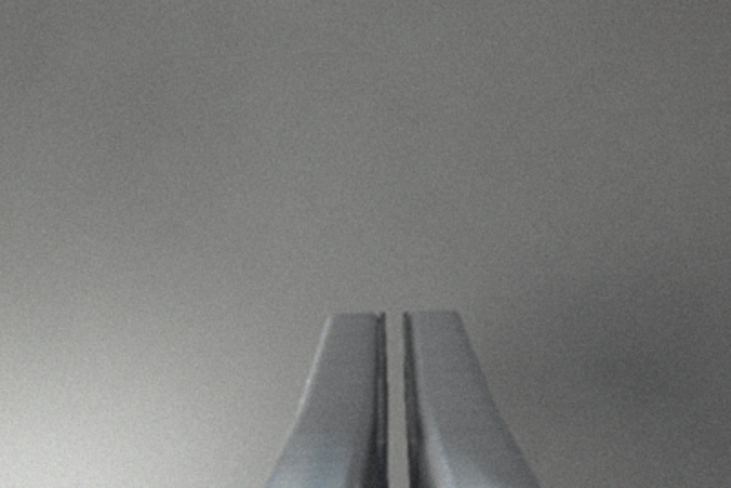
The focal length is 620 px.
axial distance tip to the point at x=202, y=111 (cm) = 7.7
fingers to the point at x=646, y=328 forward along the gripper's pointing direction (cm) = 1.4
in-plane offset from the tool axis to the point at x=202, y=111 (cm; use signs: + is right and down) = [-5.2, -3.1]
